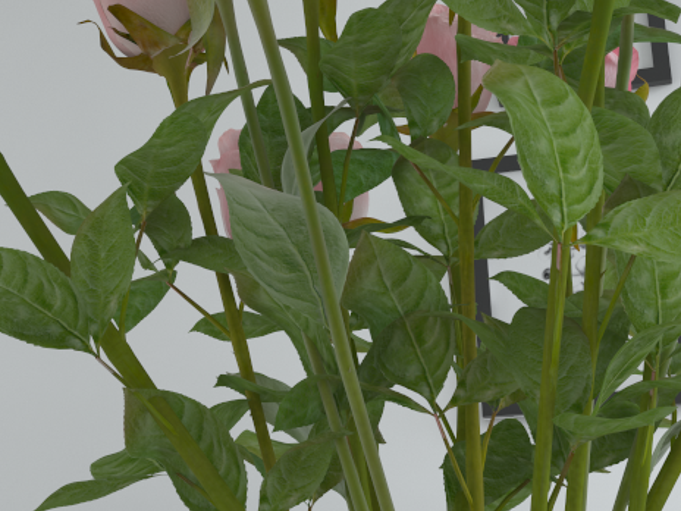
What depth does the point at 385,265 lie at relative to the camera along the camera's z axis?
1.38ft

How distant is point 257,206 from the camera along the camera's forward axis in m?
0.38

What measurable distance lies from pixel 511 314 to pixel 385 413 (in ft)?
0.60

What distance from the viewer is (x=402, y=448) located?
1.50 m

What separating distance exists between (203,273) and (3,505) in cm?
38

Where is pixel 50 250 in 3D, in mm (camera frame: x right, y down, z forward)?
(-97, -2, 427)

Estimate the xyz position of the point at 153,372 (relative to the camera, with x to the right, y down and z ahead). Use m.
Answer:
(-0.23, 0.14, 1.59)

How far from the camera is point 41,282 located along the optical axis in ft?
1.26

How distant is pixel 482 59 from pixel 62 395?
124 centimetres

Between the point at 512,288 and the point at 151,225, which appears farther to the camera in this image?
the point at 151,225

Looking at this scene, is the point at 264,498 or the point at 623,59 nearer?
the point at 264,498

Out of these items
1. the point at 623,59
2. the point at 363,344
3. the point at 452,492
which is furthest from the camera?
the point at 363,344

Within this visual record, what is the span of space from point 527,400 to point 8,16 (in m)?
1.46

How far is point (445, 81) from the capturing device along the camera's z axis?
464 millimetres

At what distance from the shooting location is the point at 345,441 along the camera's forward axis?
1.39ft

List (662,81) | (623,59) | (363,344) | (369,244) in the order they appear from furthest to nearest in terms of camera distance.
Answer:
(662,81) > (363,344) > (623,59) > (369,244)

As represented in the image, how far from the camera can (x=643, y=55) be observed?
156 centimetres

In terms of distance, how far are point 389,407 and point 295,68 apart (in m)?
0.46

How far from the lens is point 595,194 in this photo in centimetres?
33

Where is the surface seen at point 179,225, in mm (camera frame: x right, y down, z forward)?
(-58, -11, 469)

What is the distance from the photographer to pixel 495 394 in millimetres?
437

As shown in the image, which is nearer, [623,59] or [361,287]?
[361,287]

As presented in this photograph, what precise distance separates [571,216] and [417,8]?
16cm
